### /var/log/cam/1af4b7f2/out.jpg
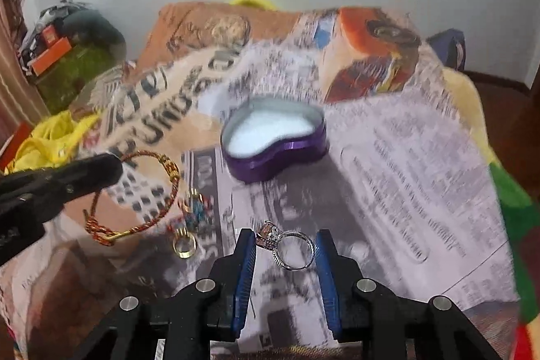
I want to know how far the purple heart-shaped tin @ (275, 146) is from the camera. 21.7 cm, roughly.
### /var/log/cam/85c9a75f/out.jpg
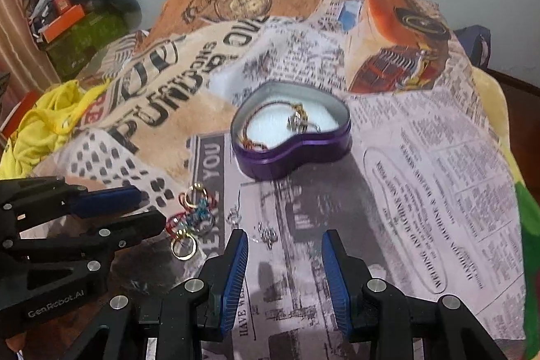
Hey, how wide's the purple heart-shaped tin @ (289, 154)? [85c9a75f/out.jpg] Approximately 10.2 cm.
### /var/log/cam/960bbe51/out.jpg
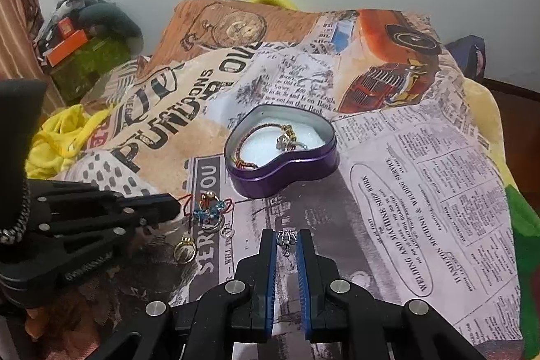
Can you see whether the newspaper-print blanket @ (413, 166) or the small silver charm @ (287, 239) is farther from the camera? The newspaper-print blanket, it's more distant.
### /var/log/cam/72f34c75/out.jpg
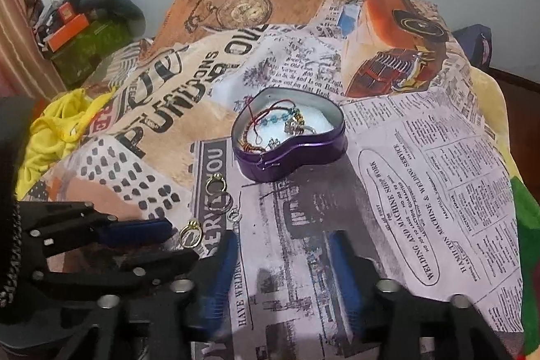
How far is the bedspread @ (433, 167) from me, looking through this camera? Close to 19.6 cm.
